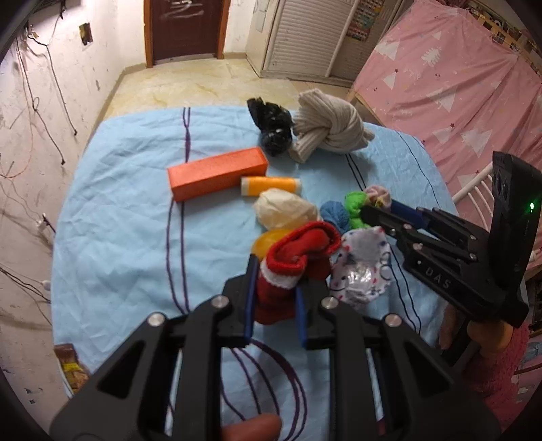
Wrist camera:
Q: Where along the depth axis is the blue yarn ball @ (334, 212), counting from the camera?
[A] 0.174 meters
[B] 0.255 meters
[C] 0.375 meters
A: A
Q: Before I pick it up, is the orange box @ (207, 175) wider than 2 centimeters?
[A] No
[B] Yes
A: B
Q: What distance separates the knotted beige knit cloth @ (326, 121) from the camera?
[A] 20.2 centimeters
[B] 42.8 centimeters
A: A
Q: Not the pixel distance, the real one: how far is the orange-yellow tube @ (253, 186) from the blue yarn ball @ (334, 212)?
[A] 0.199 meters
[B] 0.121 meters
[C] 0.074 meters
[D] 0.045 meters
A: C
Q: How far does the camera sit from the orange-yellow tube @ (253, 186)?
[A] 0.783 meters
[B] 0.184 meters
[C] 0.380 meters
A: B
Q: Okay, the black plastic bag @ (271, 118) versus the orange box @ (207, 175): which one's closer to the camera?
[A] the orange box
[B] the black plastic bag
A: A
